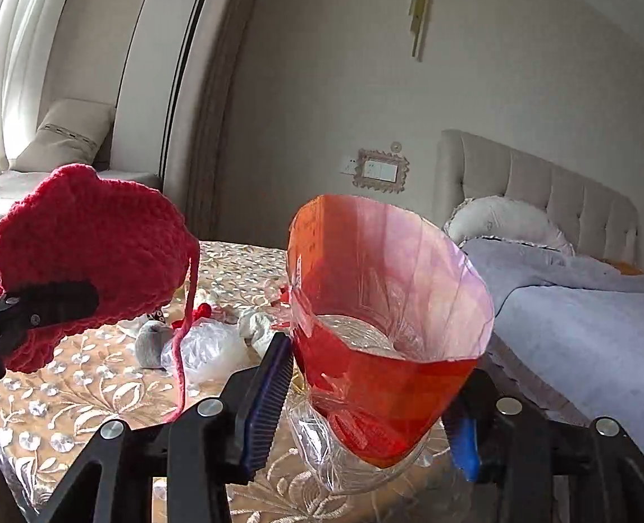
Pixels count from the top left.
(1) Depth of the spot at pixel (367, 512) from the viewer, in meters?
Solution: 0.209
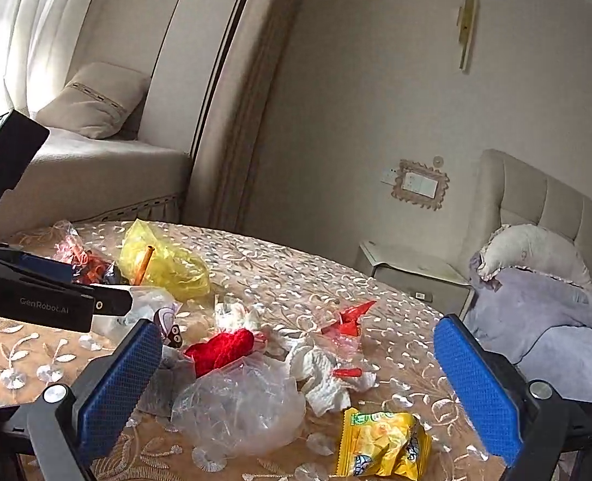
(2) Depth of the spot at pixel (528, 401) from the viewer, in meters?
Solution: 0.065
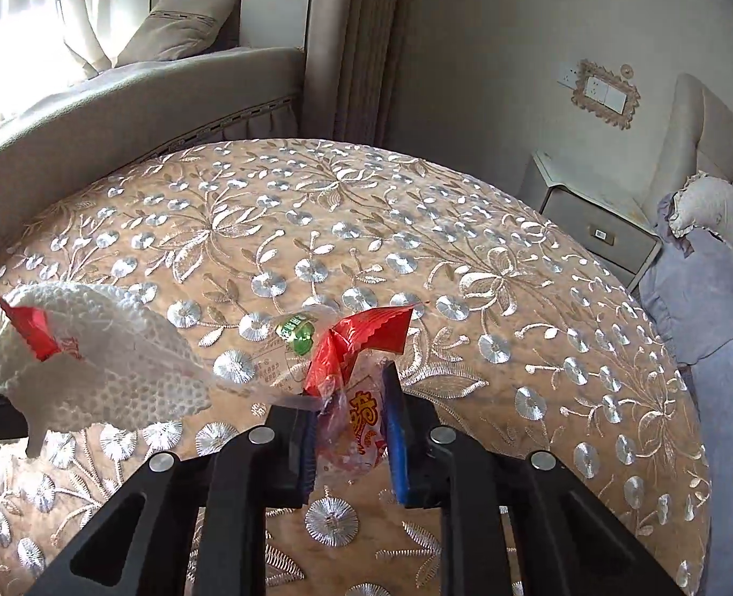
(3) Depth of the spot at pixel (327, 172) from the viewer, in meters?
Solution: 0.368
